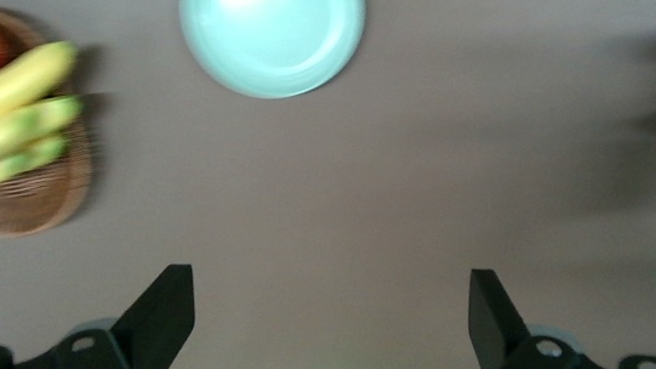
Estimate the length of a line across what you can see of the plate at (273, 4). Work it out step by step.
Real span ≈ 21.2 cm
Opposite edges: (181, 8), (364, 8)
Span in pixels = 364 - 181 = 183 px
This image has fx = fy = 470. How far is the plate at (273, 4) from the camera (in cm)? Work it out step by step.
Distance from the camera = focal length * real span / span in pixels = 470 * 21.2 / 183 = 54.4 cm
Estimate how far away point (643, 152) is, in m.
0.625
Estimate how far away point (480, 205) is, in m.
0.631
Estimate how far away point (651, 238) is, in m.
0.657
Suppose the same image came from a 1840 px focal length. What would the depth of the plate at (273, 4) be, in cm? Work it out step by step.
Distance from the camera = focal length * real span / span in pixels = 1840 * 21.2 / 183 = 213.2 cm
